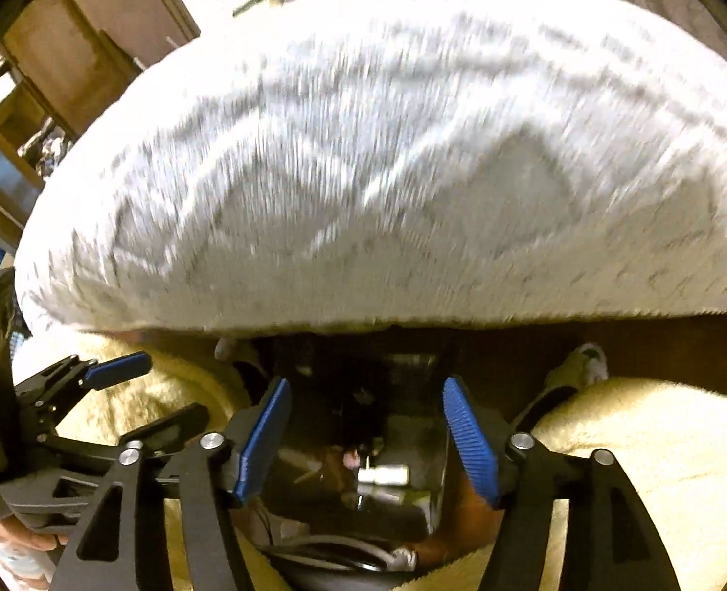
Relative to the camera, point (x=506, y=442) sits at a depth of 7 cm.
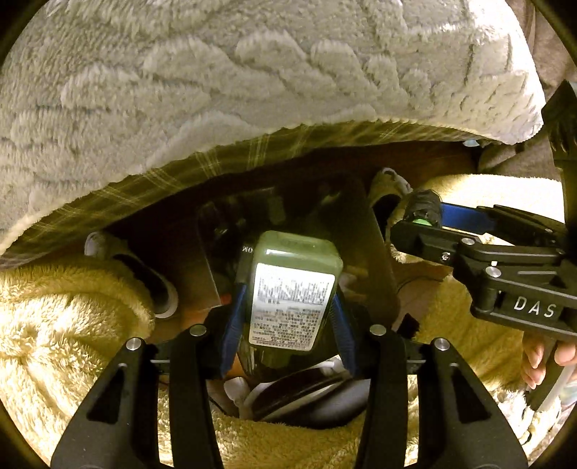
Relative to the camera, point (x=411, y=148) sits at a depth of 57 cm.
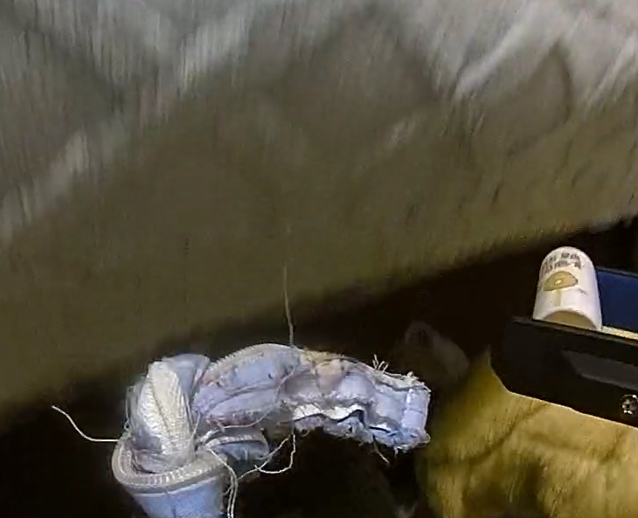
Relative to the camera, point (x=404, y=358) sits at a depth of 61 cm.
